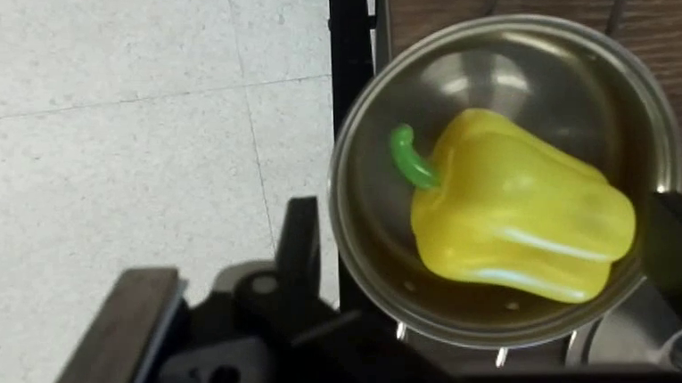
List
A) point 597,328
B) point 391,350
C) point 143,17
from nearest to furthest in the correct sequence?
point 391,350
point 597,328
point 143,17

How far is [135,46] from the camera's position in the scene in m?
0.861

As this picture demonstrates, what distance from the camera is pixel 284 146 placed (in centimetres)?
90.5

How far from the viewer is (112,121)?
896mm

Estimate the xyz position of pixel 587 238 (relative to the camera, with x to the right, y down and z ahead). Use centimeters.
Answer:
(6.7, 1.3, 17.5)

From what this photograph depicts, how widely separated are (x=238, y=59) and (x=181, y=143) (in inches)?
5.62

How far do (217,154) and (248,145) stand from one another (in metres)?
0.045

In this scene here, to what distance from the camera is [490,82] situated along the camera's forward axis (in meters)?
0.189

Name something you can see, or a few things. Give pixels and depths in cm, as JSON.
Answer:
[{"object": "round silver metal pot", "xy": [484, 75], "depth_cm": 18.8}, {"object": "blocky yellow pepper", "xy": [518, 213], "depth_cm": 17.2}]

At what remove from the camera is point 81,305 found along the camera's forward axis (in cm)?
99.4

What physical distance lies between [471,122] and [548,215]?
0.034 metres

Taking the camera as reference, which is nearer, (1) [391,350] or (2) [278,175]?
(1) [391,350]

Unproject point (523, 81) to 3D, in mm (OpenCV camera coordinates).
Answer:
(53, -32, 187)

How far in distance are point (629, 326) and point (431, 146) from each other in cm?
10.1

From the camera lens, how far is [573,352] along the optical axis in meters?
0.233

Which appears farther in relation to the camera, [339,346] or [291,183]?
[291,183]

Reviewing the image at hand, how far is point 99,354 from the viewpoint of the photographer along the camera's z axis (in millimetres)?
97

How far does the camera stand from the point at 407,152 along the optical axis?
0.609 feet
